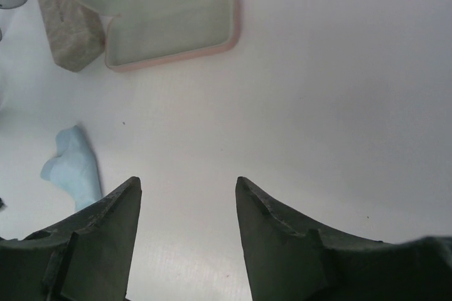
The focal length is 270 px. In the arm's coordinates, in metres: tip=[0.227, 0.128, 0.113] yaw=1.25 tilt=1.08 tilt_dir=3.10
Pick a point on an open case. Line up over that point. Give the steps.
Open case: pixel (174, 25)
Going straight down, the gripper lands at: (243, 181)
Gap right in the image ~ -0.073 m
Gap up in the image ~ 0.173 m
Image right, in the arm's axes = (cos(yaw), sin(yaw)) = (cos(1.25), sin(1.25)) = (0.315, 0.949)
Image up, in the arm's axes = (-sin(yaw), cos(yaw)) = (-0.949, 0.315)
Move = gap right * image right + gap up * image up = -0.073 * (0.315, 0.949) + 0.173 * (-0.949, 0.315) = (-0.187, -0.015) m
Target = tip + move = (0.227, 0.128) + (-0.187, -0.015) = (0.040, 0.113) m
Distance to move = sqrt((-0.187)**2 + (-0.015)**2) = 0.188 m
Lined up to begin with (within 0.02 m)? 0.188 >= 0.02, so no
